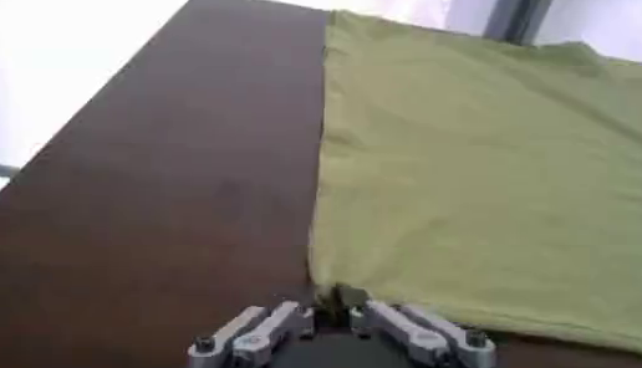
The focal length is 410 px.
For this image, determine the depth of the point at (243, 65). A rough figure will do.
About 45 centimetres
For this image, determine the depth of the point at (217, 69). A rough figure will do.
About 43 centimetres
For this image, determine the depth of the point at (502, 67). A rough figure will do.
About 54 centimetres
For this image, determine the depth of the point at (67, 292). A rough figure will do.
About 21 centimetres
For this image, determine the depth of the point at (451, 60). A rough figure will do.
About 54 centimetres
